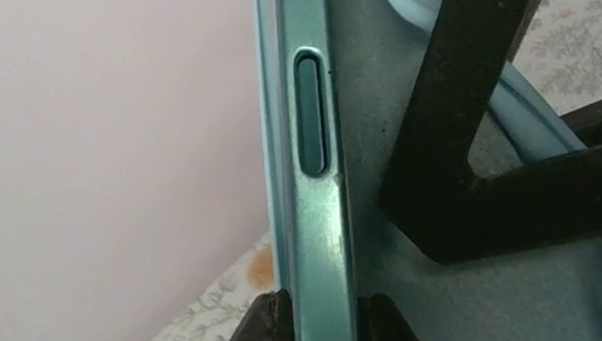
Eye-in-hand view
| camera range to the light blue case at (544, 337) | 0.103 m |
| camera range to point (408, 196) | 0.093 m |
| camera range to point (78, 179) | 0.395 m |
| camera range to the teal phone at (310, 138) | 0.083 m |
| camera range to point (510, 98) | 0.086 m |
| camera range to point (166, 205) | 0.431 m |
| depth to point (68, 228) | 0.403 m |
